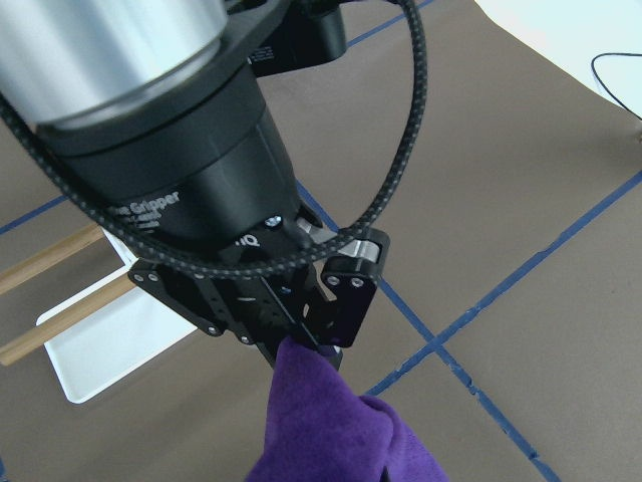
[INFO] the point at (202,36) z-depth: 5 inches
[INFO] the point at (89,448) camera range: 17 inches
[INFO] farther from viewpoint the point at (444,93) vs the point at (416,73): the point at (444,93)
[INFO] 3D distance between the point at (444,93) and the point at (172,187): 22 inches
[INFO] the point at (172,187) camera depth: 6 inches
[INFO] nearer of the point at (283,125) and the point at (266,261): the point at (266,261)
